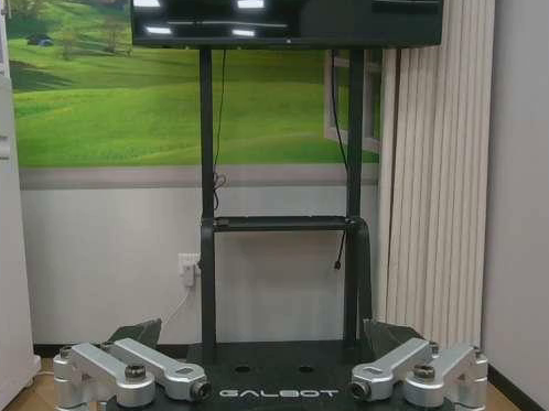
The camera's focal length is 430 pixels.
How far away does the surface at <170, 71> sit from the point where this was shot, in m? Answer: About 1.574 m
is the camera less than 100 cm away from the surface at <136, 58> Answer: No
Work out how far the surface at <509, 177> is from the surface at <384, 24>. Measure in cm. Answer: About 64.7 cm
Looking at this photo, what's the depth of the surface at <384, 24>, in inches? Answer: About 54.6 in
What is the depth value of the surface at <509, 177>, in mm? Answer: About 1478 mm
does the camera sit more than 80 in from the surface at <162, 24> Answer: No
